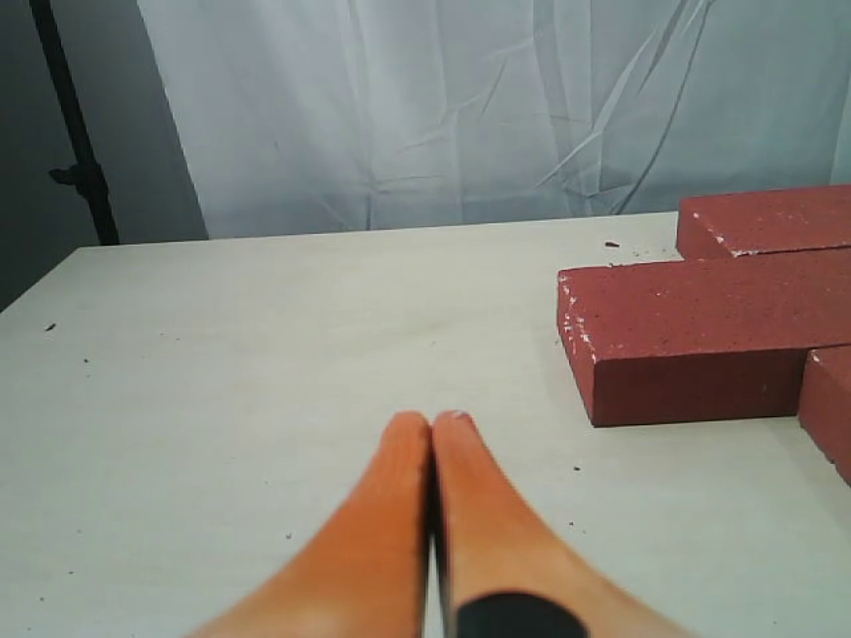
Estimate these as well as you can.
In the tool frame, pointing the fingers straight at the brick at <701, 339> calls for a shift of 6.3 inches to the right and 3.5 inches down.
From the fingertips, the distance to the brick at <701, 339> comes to 12.1 inches.
